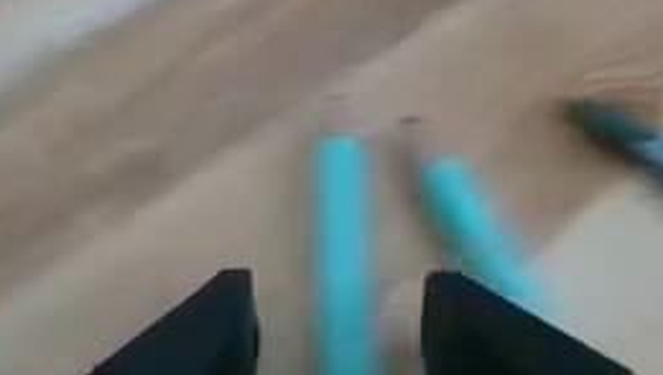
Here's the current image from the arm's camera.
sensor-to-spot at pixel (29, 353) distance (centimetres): 9.3
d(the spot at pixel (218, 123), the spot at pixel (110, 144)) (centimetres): 1.5
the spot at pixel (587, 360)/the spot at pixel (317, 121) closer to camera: spot at pixel (587, 360)
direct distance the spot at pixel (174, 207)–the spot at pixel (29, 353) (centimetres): 2.5
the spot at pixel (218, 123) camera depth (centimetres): 11.5
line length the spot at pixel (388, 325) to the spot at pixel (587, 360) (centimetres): 2.8
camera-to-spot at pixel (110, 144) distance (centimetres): 11.1
